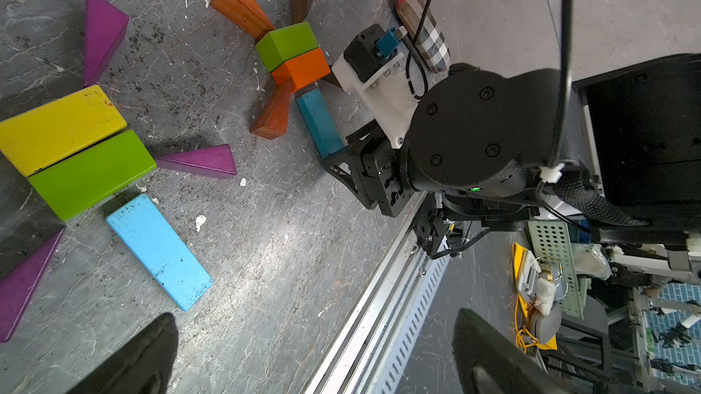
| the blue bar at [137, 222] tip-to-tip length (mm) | 84 |
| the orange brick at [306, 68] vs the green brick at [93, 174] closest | green brick |
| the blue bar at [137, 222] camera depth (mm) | 198 |
